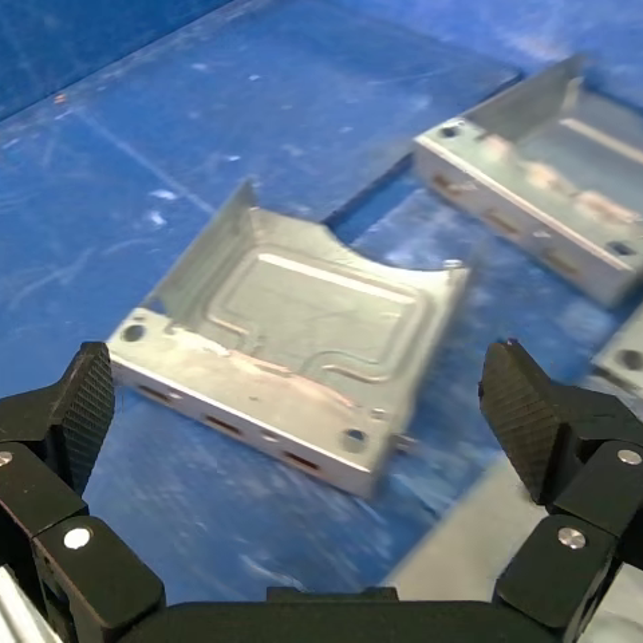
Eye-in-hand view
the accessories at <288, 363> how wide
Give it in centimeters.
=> Best guess: 11.0 cm.
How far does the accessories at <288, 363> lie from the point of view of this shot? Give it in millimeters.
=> Its depth is about 224 mm.
